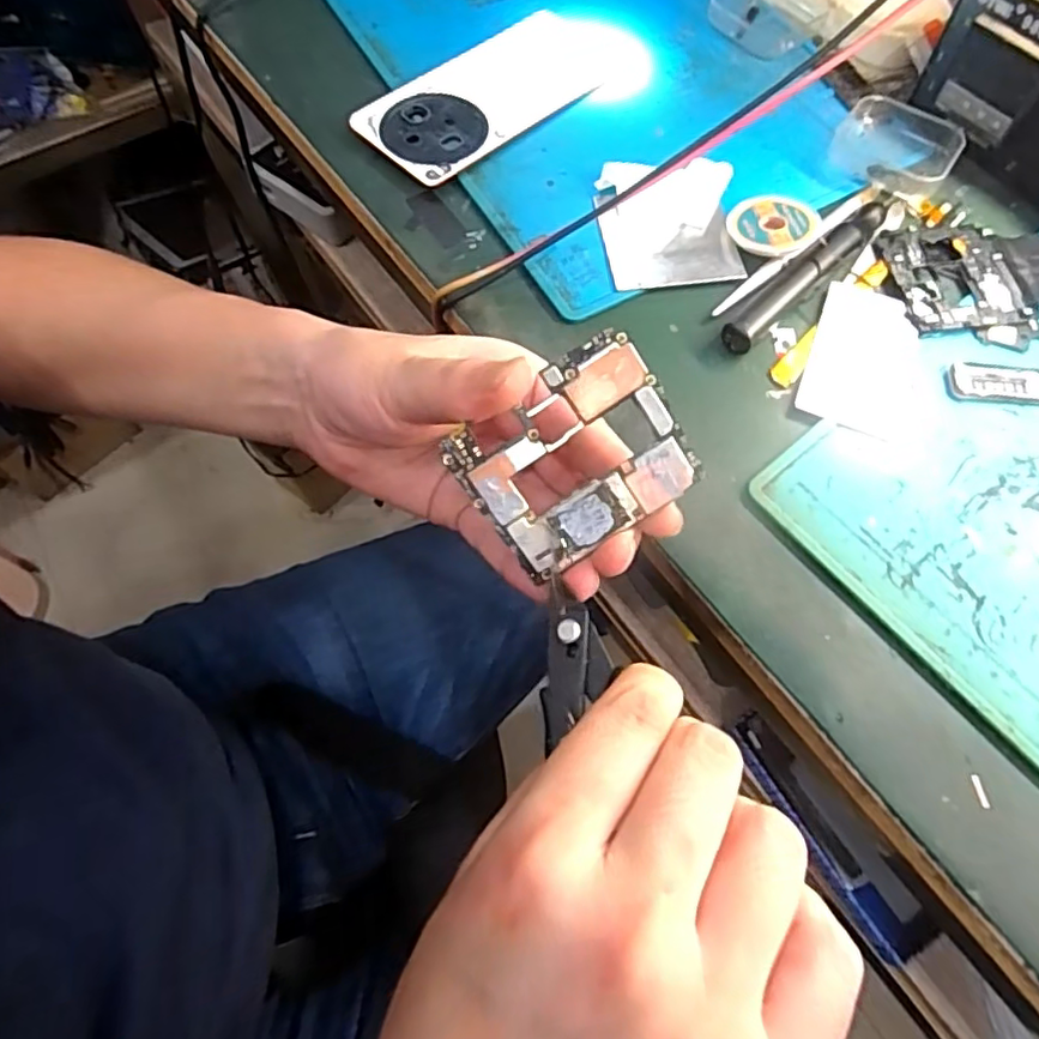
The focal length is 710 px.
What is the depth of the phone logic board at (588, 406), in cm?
22.0
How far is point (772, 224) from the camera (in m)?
0.359
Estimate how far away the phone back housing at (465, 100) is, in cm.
41.5
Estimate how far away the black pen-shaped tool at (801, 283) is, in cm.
35.4
